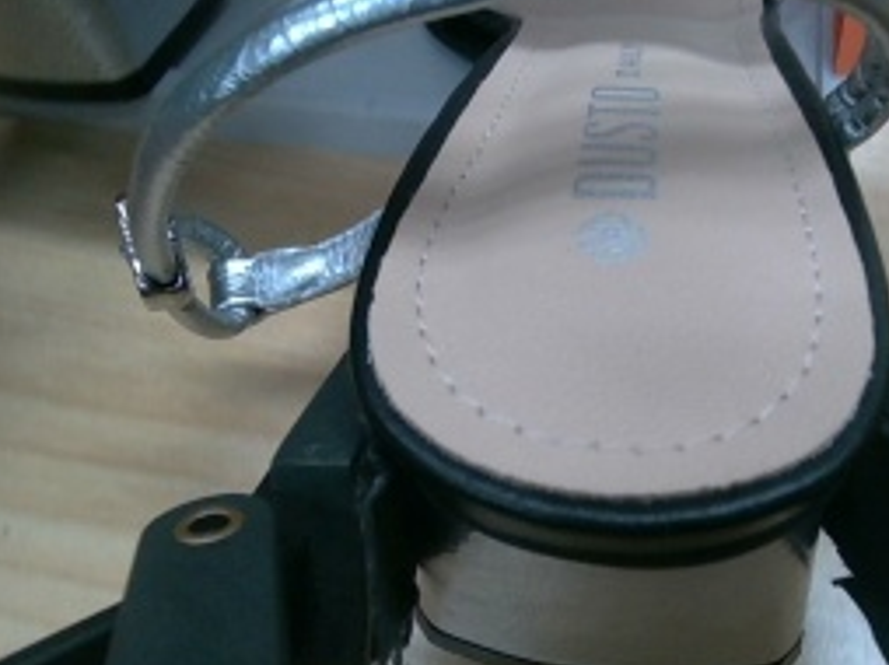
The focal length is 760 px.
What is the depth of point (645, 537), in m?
0.064
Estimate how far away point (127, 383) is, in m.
0.147
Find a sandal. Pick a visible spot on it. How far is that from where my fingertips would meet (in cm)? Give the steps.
Where the fingertips would meet: at (611, 382), depth ≈ 11.2 cm
Sandal: at (621, 316), depth ≈ 7.6 cm
Ahead = object depth - fingertip depth = 7.6 - 11.2 = -3.6 cm
Right of the fingertips ≈ -0.2 cm
Down from the fingertips ≈ -0.9 cm
Straight-line distance = √(ahead² + right² + down²) = √((-3.6)² + (-0.2)² + (-0.9)²) = 3.7 cm
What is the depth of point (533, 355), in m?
0.073
